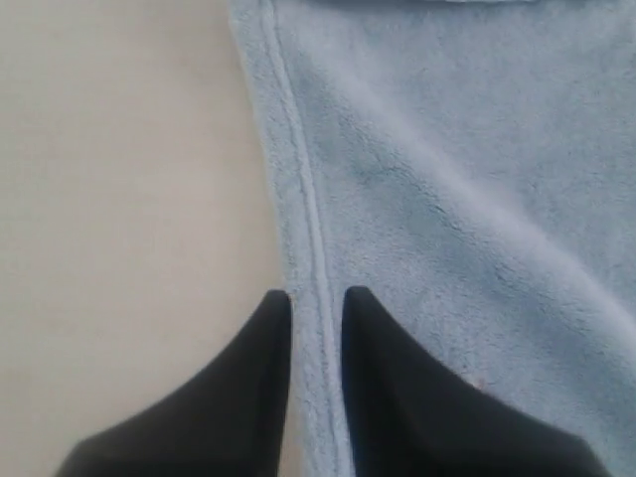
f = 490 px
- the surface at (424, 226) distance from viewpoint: 24.3 centimeters.
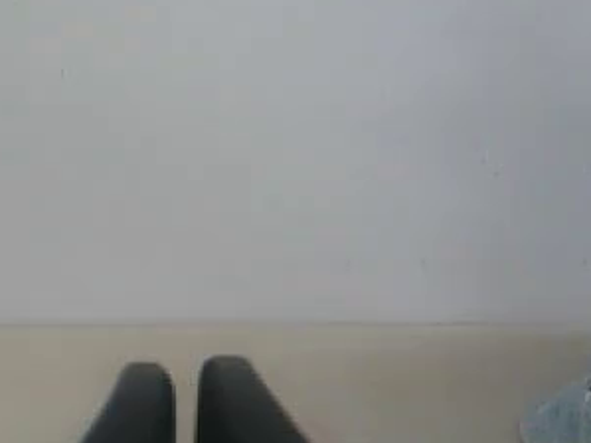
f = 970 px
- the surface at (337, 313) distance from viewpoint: 72.6 centimeters.
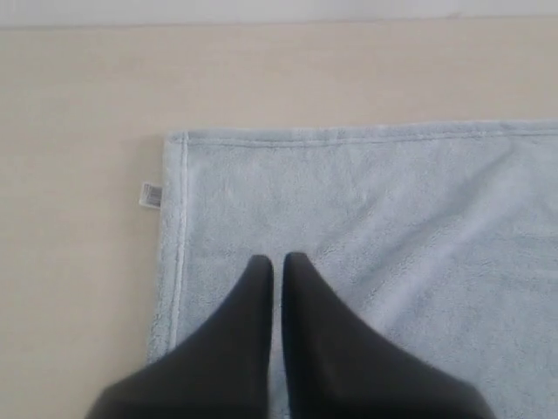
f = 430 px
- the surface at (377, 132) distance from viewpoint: 47.5 centimeters.
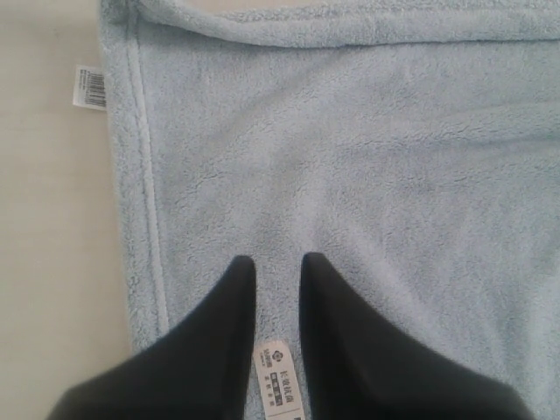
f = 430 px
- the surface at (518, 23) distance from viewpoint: 31.0 centimeters.
